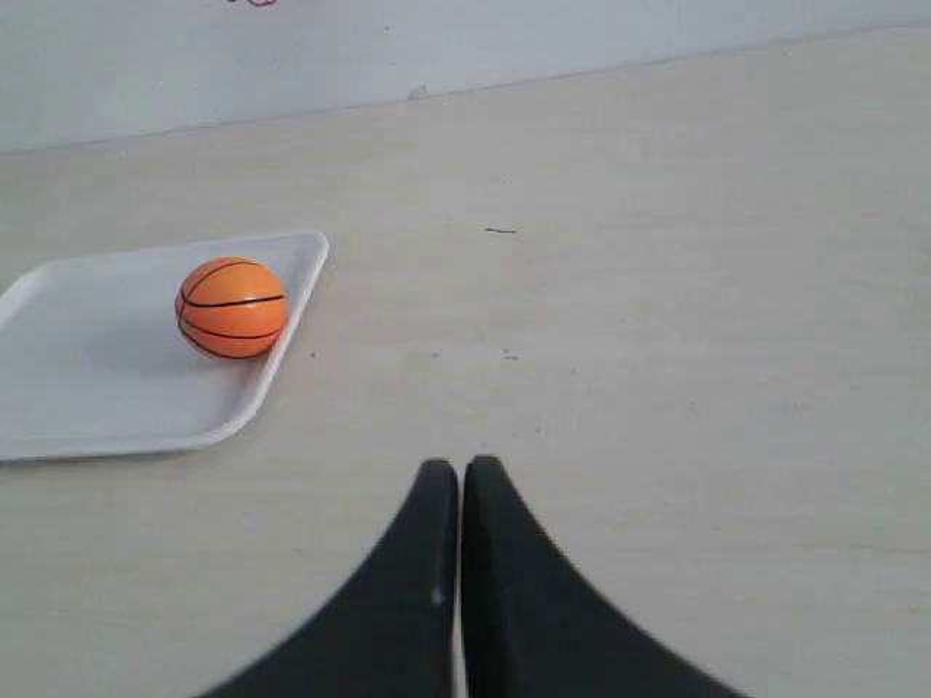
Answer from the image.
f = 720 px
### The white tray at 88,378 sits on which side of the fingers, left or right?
left

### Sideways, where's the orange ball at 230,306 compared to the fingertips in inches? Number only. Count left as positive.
5.0

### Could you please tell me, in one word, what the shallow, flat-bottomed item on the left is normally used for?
Holding

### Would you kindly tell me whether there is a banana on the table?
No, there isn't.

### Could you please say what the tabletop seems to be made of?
It seems to be made of light-coloured wood or a wood-look material.

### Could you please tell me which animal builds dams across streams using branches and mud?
Beavers build dams across streams using branches and mud.

